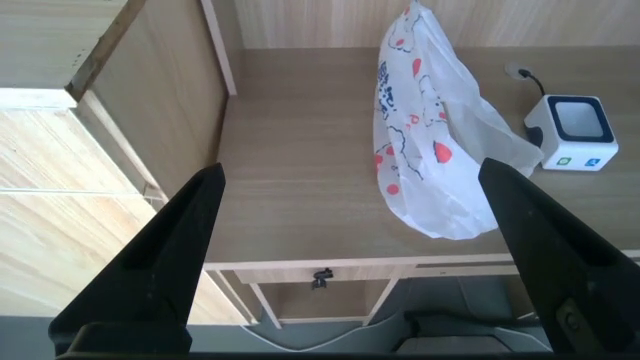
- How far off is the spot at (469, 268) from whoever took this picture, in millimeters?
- The camera is 540 mm from the spot at (469, 268).
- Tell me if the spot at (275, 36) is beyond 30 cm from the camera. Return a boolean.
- True
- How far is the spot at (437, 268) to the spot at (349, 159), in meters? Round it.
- approx 0.22 m
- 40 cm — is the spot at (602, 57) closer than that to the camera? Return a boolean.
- False
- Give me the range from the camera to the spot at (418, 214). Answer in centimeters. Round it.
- Roughly 44 cm from the viewpoint.
